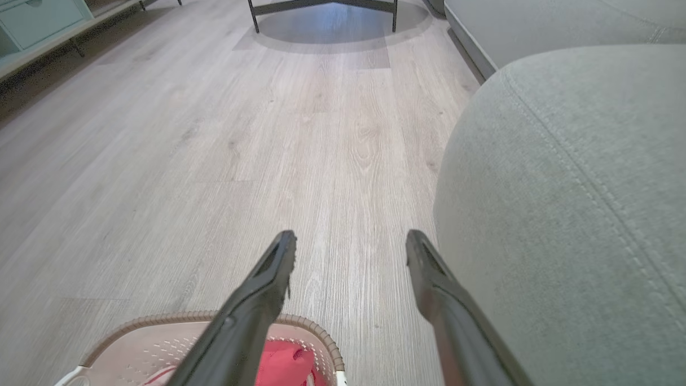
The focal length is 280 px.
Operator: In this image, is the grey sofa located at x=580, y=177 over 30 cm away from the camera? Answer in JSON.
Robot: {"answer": false}
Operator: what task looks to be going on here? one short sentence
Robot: The gripper seems to be handling or collecting laundry in a living room.
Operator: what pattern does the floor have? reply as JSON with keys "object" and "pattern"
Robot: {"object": "floor", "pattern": "wood grain planks"}
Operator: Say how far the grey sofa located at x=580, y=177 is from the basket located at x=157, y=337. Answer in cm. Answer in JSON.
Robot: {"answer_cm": 43.8}
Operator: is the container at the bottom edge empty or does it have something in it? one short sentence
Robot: It has something red in it.
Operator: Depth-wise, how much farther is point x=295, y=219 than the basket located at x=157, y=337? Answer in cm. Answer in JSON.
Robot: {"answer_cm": 27.2}
